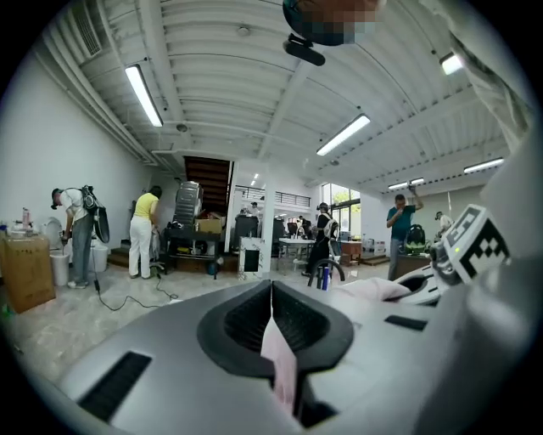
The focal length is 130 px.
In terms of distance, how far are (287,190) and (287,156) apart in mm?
2435

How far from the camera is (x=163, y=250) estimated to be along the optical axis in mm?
2023

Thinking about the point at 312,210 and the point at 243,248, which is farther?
the point at 312,210

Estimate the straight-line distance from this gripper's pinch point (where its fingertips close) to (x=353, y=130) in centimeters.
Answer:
239.9

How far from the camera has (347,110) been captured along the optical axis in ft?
4.92

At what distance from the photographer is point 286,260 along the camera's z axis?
10.197 ft

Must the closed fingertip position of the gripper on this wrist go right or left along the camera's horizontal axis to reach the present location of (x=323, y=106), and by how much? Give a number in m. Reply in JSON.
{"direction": "right", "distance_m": 0.831}

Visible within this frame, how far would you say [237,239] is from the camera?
10.096 feet

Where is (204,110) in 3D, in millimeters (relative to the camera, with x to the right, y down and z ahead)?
(-1110, -1839, 1673)

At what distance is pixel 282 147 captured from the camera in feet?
9.11

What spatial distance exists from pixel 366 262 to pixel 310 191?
387.0 centimetres

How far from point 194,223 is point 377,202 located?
6882 millimetres

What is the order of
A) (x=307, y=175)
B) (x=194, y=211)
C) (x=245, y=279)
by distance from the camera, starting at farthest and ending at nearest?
1. (x=307, y=175)
2. (x=194, y=211)
3. (x=245, y=279)

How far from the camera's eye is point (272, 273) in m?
2.85

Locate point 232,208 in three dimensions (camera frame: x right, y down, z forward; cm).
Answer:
(-91.4, -20.9, 303.4)

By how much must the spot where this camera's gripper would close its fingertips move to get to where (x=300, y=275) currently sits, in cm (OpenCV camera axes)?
(71.3, 130.6, 266.4)

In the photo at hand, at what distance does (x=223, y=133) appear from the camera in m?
2.34

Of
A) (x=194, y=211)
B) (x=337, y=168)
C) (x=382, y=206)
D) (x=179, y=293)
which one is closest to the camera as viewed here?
(x=179, y=293)

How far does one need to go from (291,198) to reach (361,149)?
355.8cm

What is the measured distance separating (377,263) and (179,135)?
22.475ft

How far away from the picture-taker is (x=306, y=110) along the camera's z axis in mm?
1677

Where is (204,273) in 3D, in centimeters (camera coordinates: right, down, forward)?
(-134.5, 115.0, 233.9)

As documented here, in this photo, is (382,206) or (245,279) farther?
(382,206)

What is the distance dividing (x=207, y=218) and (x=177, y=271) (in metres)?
1.30

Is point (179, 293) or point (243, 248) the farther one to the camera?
point (243, 248)

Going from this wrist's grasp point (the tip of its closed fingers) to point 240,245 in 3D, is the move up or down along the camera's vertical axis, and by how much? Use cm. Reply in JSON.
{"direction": "down", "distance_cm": 47.7}

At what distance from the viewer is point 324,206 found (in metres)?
2.74
